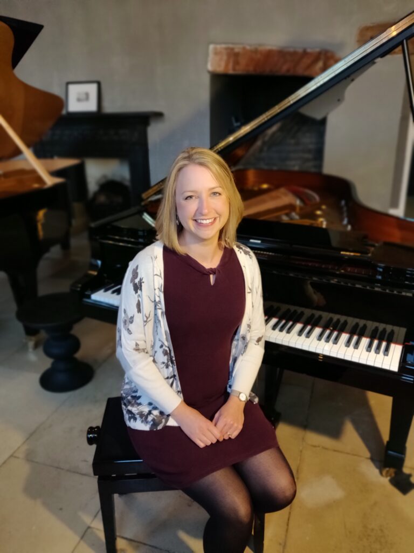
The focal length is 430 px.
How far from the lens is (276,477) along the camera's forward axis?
4.04 feet

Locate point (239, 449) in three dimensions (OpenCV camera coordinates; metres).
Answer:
(0.10, 0.50, 1.25)

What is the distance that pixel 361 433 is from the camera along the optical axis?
2021 mm

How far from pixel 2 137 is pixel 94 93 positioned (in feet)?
3.54

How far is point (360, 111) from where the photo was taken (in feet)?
13.6

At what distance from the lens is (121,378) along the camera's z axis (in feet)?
8.04

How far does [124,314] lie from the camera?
1274 millimetres

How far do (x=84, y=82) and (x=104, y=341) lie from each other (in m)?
1.59

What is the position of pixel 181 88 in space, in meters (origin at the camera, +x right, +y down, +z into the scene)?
(-0.17, -1.27, 2.90)

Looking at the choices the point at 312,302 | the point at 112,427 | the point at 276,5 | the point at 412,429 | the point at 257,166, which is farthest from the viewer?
the point at 257,166

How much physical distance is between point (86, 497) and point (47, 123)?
2.27 metres

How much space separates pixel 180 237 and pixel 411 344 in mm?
885

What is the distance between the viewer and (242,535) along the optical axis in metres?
1.18

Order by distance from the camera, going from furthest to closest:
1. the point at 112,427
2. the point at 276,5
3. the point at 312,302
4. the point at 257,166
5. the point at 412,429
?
1. the point at 257,166
2. the point at 276,5
3. the point at 412,429
4. the point at 312,302
5. the point at 112,427

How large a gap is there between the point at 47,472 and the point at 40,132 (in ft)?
6.92

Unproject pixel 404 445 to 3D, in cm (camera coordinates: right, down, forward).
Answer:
(77, 66, 167)

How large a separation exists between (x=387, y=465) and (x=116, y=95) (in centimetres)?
346

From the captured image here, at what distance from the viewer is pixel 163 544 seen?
60.1 inches

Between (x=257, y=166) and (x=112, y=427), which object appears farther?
(x=257, y=166)

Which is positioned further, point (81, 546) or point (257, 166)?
point (257, 166)

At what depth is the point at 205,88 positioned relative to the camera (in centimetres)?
288

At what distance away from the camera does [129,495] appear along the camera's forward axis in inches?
67.8

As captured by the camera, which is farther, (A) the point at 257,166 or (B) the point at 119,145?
(A) the point at 257,166
